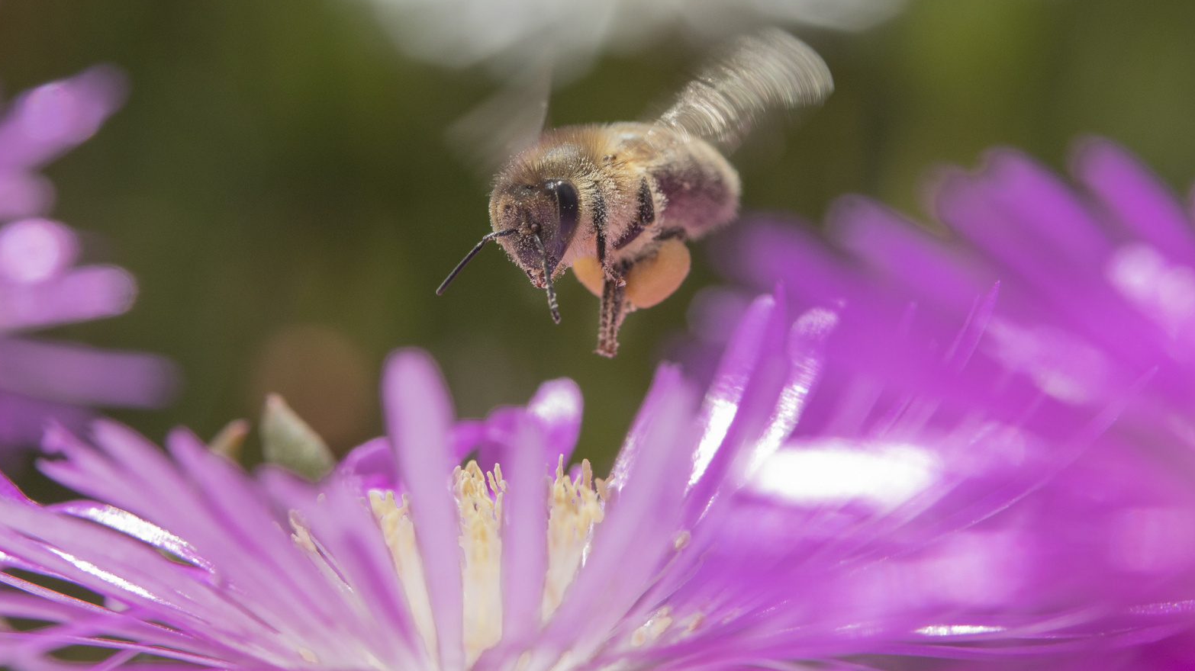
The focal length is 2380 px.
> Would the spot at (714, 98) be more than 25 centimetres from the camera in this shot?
no
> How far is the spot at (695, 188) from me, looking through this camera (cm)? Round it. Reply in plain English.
Its depth is about 9 centimetres.
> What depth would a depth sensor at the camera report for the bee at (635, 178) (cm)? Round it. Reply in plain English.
Around 9 centimetres.
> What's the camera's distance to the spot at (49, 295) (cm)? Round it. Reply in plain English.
Somewhere near 11 centimetres.
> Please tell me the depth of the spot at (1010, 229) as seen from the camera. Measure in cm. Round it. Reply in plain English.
10 centimetres, roughly.
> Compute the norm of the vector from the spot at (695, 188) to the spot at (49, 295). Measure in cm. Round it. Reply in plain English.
I'd say 3 centimetres.
